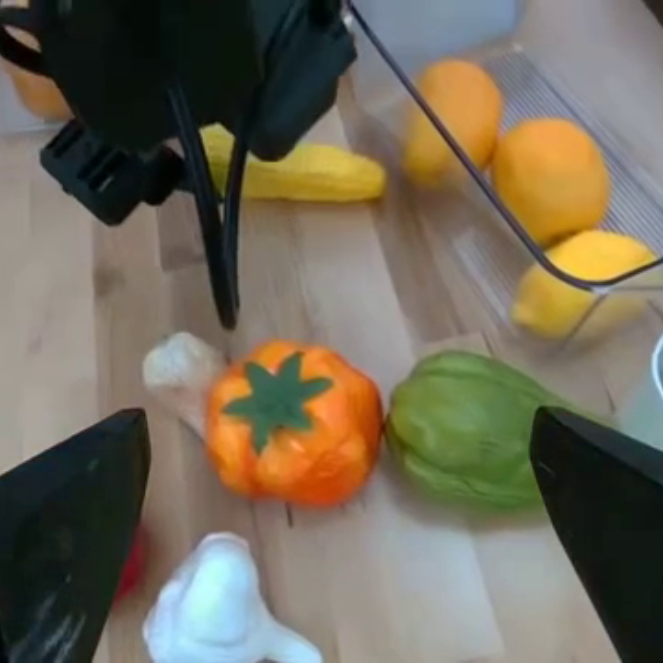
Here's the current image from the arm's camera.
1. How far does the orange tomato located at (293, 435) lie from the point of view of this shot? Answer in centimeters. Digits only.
24.6
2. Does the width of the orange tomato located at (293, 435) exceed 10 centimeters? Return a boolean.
false
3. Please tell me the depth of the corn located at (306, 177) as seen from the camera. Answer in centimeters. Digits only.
35.2
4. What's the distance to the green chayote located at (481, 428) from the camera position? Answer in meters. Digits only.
0.243
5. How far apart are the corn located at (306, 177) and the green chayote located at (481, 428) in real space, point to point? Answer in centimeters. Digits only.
18.3
